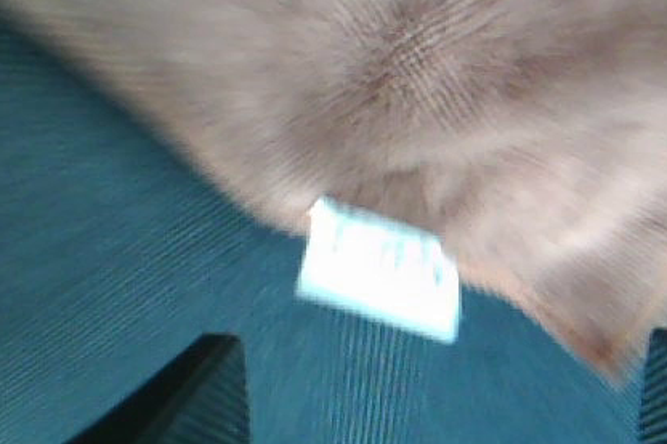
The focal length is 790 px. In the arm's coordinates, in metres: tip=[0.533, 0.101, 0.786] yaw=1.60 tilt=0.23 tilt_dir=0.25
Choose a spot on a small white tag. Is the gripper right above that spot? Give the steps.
Small white tag: at (379, 268)
Going straight down, the gripper lands at: (426, 189)
Error right in the image ≈ -0.011 m
Error up in the image ≈ -0.021 m
Image right, in the arm's axes = (cos(yaw), sin(yaw)) = (cos(1.60), sin(1.60)) = (-0.029, 1.000)
Image up, in the arm's axes = (-sin(yaw), cos(yaw)) = (-1.000, -0.029)
Move = error right × image right + error up × image up = -0.011 × (-0.029, 1.000) + (-0.021) × (-1.000, -0.029) = (0.021, -0.010) m
New position = tip + move = (0.533, 0.101) + (0.021, -0.010) = (0.554, 0.091) m
Distance to move = √(0.021² + (-0.010)²) = 0.023 m
Lined up (within 0.02 m)? 0.023 ≥ 0.02, so no
